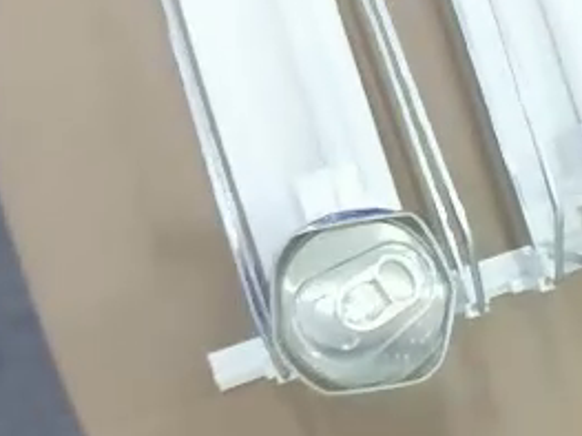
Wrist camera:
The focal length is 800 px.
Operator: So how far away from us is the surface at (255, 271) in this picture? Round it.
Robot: 35 centimeters
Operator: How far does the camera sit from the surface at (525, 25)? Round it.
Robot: 35 centimeters
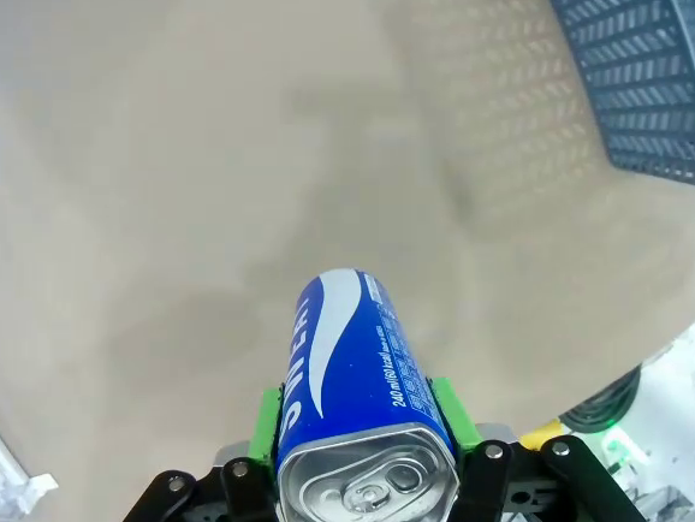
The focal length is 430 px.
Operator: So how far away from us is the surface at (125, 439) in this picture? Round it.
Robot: 31 centimeters
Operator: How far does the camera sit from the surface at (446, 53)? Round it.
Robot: 28 centimeters
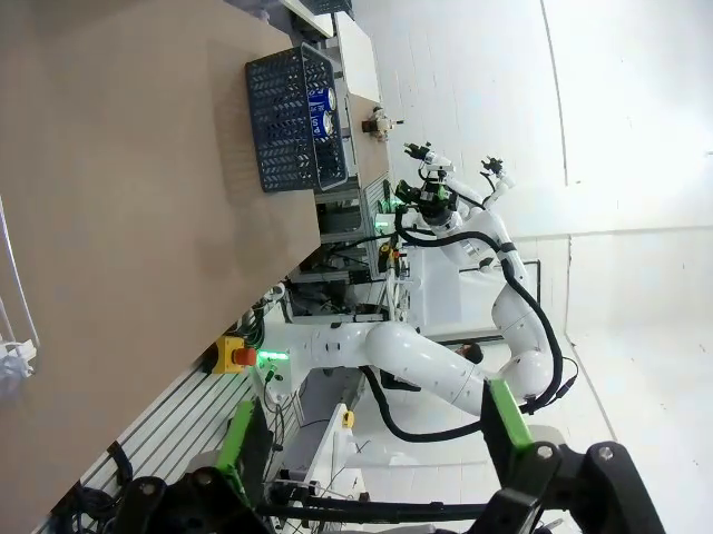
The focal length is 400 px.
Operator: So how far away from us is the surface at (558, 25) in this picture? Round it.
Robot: 349 centimeters
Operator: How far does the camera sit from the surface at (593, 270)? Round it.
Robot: 422 centimeters
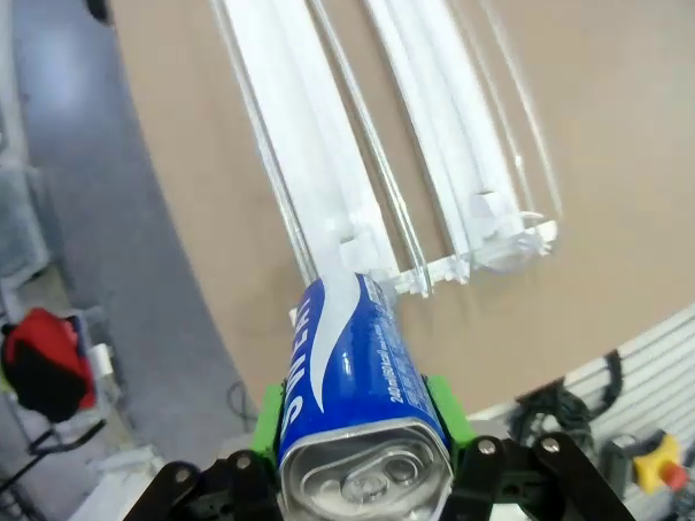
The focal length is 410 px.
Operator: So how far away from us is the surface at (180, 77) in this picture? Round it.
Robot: 33 centimeters
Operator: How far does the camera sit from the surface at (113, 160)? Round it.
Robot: 124 centimeters
